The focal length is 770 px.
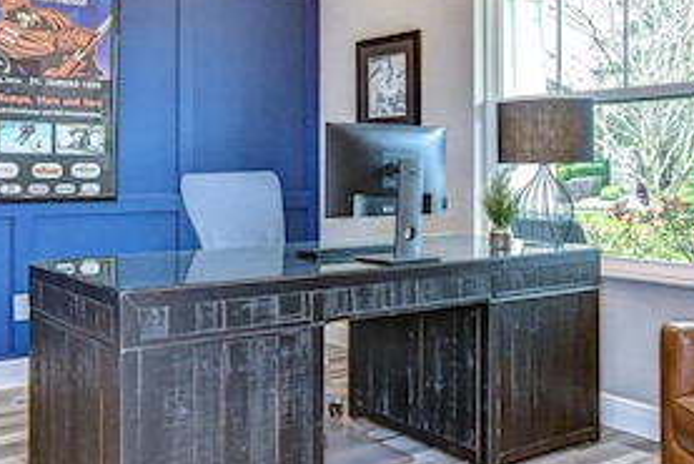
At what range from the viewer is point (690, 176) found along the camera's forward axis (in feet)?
11.1

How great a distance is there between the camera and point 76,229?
3.86 metres

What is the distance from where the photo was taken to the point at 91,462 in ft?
7.08

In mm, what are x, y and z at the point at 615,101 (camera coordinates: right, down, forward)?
(1126, -583, 3546)

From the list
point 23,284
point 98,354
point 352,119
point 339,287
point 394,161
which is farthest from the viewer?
point 352,119

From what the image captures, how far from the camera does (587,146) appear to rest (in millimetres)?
3165

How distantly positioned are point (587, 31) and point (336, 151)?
1548mm

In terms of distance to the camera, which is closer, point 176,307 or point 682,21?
point 176,307

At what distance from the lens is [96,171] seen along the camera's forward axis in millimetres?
3878

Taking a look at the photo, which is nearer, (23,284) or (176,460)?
(176,460)

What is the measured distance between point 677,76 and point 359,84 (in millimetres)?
1767

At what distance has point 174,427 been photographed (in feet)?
6.93

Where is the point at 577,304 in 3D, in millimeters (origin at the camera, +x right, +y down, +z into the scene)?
(851, 259, 3224)

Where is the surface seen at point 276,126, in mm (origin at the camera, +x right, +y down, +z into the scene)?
(-451, -660, 4728)

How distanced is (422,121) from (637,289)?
1343 millimetres

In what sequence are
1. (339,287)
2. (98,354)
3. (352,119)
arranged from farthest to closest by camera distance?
1. (352,119)
2. (339,287)
3. (98,354)

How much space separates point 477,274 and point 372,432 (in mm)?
932

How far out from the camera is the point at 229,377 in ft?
7.26

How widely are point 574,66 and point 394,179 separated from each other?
1282 millimetres

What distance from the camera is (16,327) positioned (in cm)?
372

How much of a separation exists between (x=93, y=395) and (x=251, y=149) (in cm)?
269

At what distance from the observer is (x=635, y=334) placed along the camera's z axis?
11.7 ft

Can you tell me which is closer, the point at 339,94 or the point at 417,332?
the point at 417,332
